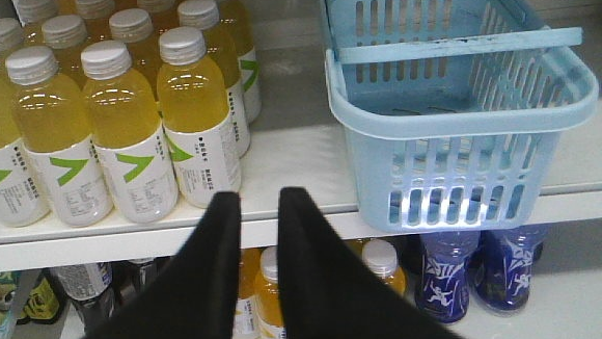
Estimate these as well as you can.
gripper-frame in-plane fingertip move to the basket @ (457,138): 15.6 centimeters to the right / 10.0 centimeters down
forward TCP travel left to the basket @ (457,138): 24.7 centimeters
